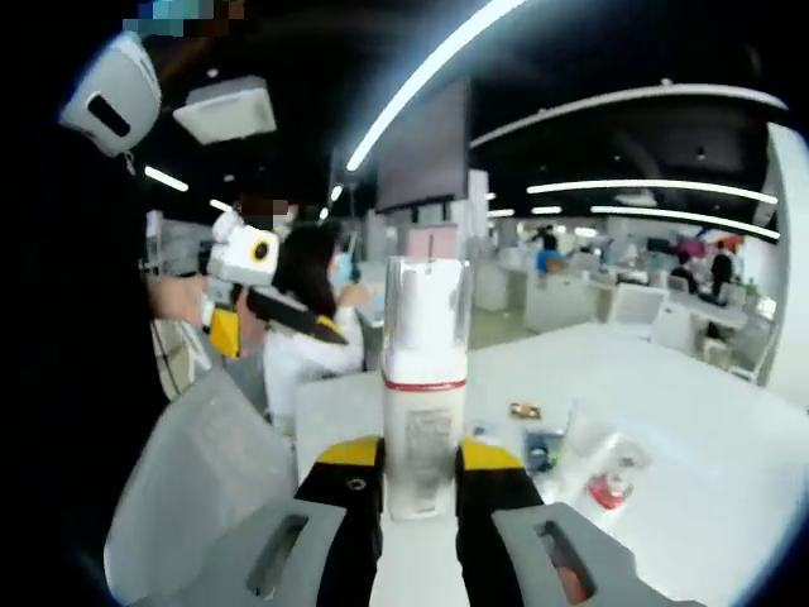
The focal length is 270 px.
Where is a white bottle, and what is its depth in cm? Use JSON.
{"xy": [427, 291], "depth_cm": 8.2}
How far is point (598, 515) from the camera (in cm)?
14.8
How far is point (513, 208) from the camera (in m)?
5.307
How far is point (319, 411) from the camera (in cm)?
49.9
